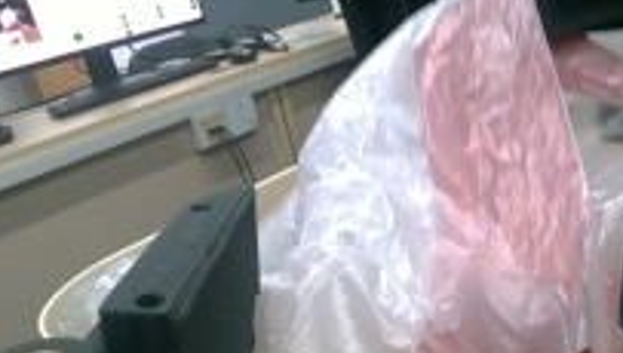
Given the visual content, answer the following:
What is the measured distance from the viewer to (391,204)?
0.134m

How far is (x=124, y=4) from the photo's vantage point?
1.842 metres

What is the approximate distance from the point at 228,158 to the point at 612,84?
60.05 inches

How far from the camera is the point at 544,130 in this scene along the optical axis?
0.137 m

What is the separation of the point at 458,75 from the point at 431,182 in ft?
0.112

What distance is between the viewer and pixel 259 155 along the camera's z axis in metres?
1.721

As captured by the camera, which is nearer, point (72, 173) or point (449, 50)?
point (449, 50)

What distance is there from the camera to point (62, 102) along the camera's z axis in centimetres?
173.9

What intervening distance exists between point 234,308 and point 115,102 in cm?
167.1

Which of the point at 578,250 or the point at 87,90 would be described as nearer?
the point at 578,250

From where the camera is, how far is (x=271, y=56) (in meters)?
1.757

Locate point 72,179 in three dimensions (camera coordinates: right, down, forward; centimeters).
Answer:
(-50.2, 0.8, 146.7)

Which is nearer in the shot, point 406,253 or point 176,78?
point 406,253

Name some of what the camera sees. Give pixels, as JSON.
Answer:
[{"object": "film", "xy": [461, 274]}]

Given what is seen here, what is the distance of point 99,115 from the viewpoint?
155.0 cm

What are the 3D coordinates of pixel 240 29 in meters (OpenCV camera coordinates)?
(-0.204, -0.437, 2.029)

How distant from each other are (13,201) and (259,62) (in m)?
0.660

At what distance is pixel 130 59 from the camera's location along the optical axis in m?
1.969
